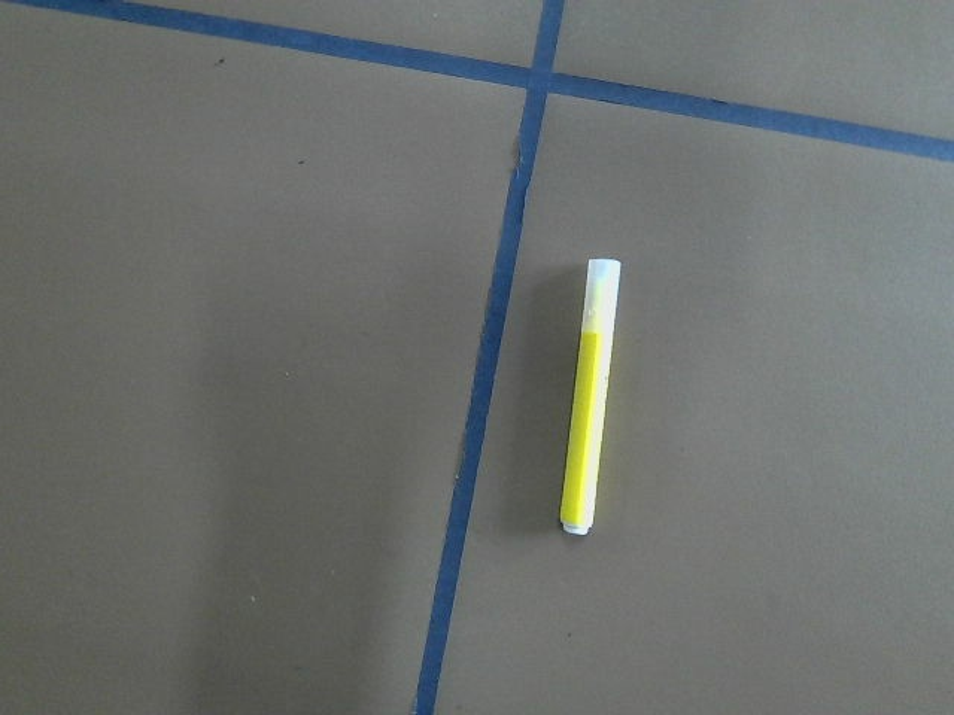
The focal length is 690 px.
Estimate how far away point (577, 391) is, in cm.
33.1
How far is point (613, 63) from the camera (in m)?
0.340
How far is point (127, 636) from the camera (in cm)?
34.6
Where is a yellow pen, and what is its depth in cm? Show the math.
Pixel: (582, 475)
Opposite edges: (574, 534), (604, 260)
Size in the image = √((604 - 574)² + (534 - 260)²) = 276 px
Actual size ≈ 13.2 cm
Depth = focal length · actual size / size in the image = 690 · 13.2 / 276 = 33.0 cm
